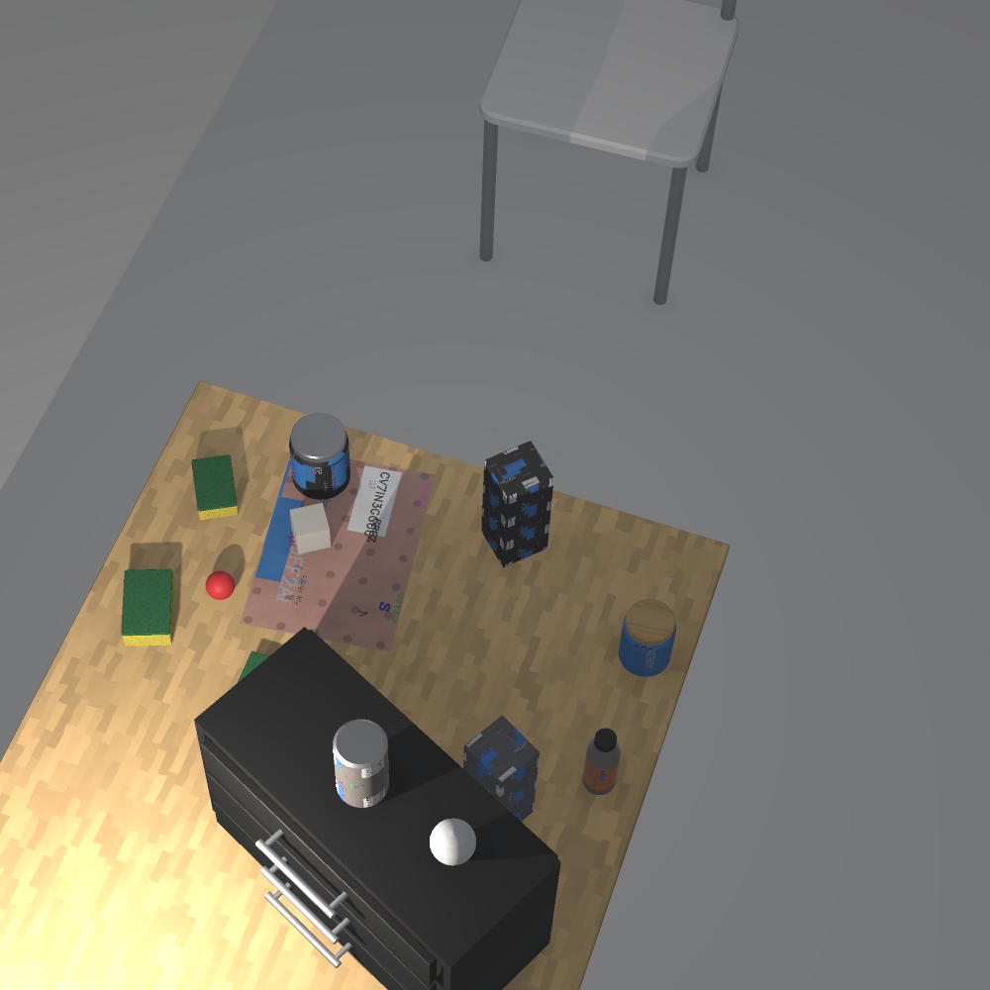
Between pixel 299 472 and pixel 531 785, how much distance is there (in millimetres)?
620

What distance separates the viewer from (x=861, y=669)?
401.1 cm

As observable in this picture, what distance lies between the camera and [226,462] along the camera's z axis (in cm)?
321.0

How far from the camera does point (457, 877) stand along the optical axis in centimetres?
260.2

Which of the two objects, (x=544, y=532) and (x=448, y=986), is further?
(x=544, y=532)

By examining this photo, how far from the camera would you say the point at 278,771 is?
105.14 inches

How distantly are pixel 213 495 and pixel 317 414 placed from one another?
19.8cm

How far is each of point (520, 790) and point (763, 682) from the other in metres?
1.238

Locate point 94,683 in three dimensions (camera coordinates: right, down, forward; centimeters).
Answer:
(-57.2, 26.9, 304.2)

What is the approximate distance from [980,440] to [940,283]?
399 millimetres

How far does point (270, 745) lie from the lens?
2.689 metres

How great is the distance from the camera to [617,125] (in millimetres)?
4108

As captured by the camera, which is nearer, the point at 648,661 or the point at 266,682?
the point at 266,682

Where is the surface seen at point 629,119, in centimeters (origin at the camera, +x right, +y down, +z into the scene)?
(25.9, -72.6, 411.7)

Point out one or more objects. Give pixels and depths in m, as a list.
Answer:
- ball [452, 841]: 2.568 m
- box [517, 503]: 3.024 m

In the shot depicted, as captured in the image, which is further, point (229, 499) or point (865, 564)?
point (865, 564)

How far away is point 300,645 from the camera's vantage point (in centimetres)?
276.6

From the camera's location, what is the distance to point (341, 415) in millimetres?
4286
